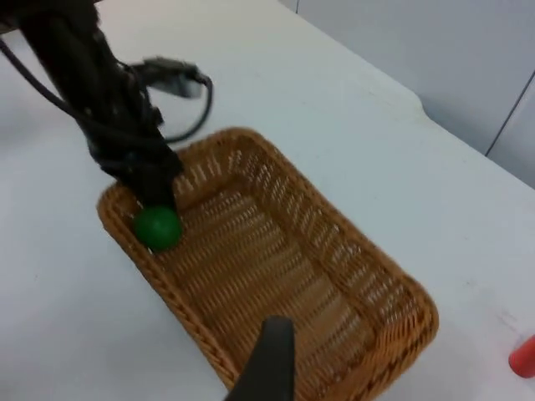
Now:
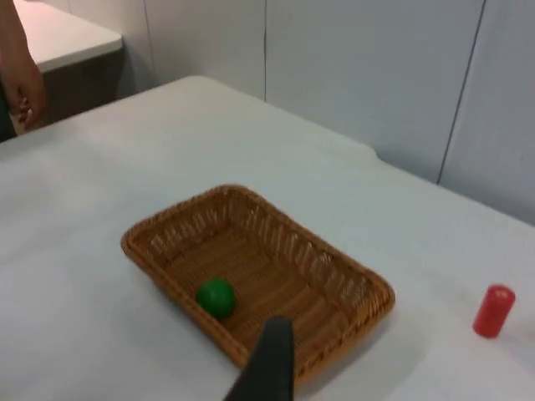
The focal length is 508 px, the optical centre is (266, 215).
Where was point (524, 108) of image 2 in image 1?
out of view
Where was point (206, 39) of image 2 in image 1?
out of view
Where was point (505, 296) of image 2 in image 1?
out of view
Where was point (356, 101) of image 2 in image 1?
[411, 36]
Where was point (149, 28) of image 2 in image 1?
out of view
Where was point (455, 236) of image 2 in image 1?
[503, 229]
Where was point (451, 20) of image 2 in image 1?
out of view
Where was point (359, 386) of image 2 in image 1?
out of view
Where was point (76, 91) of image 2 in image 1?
out of view
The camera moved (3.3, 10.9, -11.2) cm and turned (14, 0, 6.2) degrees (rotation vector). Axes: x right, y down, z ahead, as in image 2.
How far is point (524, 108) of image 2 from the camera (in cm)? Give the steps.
In image 1: out of view, so can't triangulate
Depth ≈ 71.5 cm
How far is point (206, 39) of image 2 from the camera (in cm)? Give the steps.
In image 1: out of view, so can't triangulate
Depth ≈ 111.5 cm
